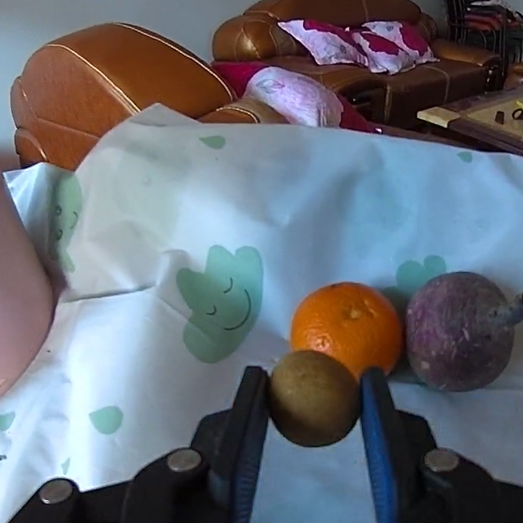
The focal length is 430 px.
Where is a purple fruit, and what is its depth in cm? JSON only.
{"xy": [457, 330], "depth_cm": 15.5}
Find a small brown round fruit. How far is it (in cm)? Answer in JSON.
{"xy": [315, 412], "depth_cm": 10.6}
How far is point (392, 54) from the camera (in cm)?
234.5
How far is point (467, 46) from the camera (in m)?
3.08
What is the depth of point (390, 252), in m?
0.21
